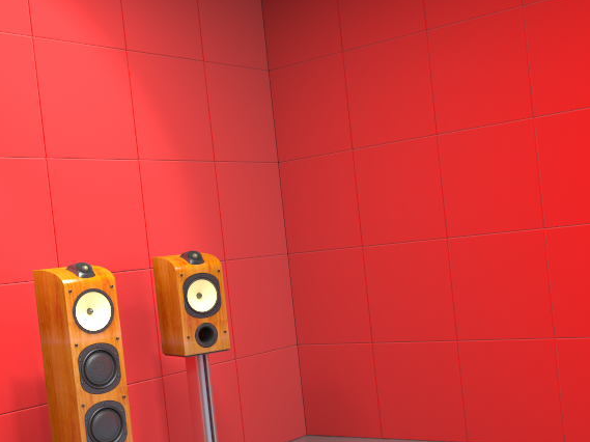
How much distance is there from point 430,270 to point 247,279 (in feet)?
3.14

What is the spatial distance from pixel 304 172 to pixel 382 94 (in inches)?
24.6

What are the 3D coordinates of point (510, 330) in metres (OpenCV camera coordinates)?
(1.00, 0.51, 4.22)

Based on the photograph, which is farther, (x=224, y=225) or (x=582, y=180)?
(x=224, y=225)

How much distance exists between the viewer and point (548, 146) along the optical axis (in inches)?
160

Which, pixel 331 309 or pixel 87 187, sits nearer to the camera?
pixel 87 187

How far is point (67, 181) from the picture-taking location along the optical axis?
3949mm

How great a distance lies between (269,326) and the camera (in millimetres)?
4849

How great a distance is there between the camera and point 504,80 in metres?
4.20

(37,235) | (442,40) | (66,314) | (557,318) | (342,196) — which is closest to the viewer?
(66,314)

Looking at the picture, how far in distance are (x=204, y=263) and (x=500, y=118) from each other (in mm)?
1528

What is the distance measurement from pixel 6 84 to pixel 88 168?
1.61 feet

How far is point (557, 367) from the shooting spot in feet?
13.4

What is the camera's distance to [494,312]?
426 centimetres

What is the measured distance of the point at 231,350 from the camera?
461cm

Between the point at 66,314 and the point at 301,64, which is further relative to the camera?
the point at 301,64

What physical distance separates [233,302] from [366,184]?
2.96 ft

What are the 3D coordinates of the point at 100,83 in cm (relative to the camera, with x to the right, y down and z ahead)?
(-85, -60, 414)

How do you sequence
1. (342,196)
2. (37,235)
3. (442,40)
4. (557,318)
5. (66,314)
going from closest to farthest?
(66,314) → (37,235) → (557,318) → (442,40) → (342,196)

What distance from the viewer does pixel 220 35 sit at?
4789 mm

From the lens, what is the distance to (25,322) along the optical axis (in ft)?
12.2

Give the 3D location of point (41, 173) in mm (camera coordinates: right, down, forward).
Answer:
(-1036, -191, 3855)

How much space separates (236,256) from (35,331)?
4.11ft
